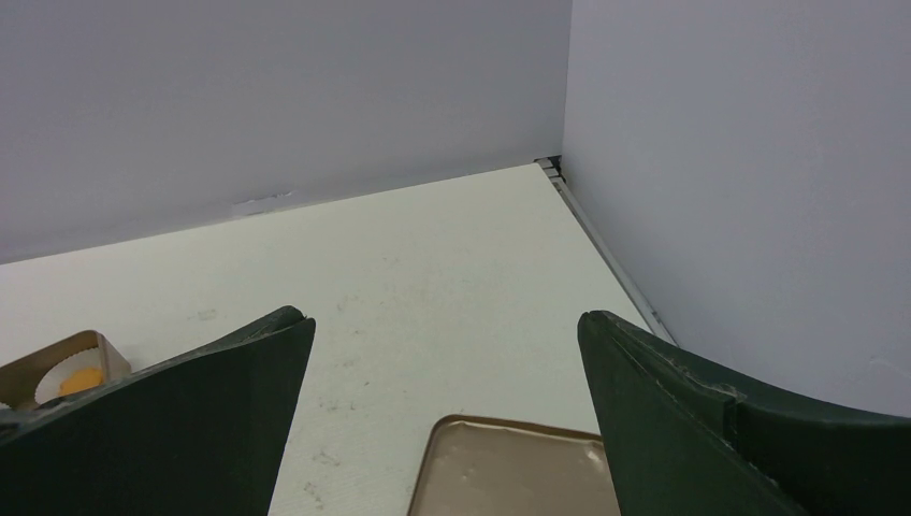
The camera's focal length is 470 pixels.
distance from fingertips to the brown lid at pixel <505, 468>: 31.3 cm
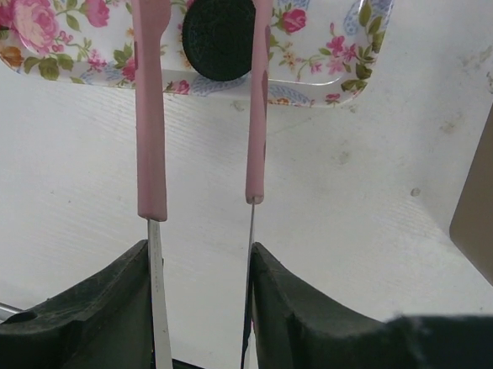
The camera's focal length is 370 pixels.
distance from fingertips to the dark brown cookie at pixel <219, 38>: 11.6 cm
